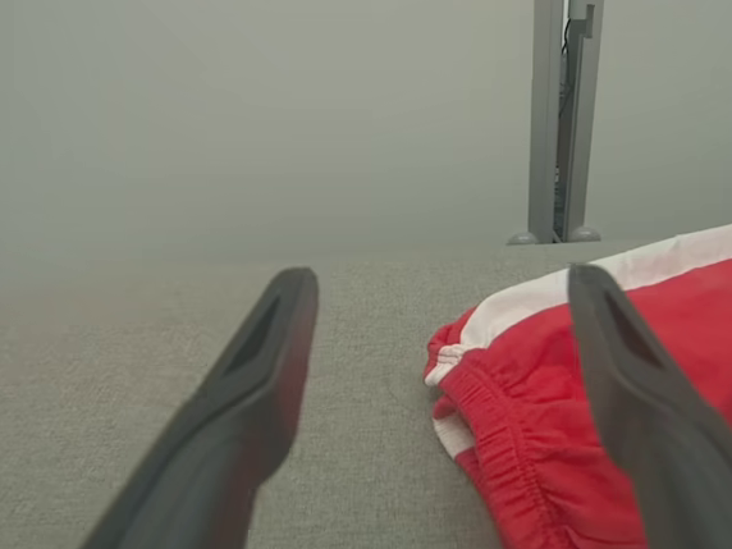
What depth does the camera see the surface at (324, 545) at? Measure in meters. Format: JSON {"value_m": 0.238}
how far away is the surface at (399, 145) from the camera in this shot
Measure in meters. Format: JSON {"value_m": 0.685}
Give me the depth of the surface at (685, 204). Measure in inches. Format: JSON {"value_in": 27.3}
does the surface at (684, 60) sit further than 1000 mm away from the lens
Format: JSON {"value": false}
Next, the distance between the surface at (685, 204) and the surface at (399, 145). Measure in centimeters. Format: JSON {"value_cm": 34.2}
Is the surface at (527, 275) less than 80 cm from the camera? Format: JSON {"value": true}
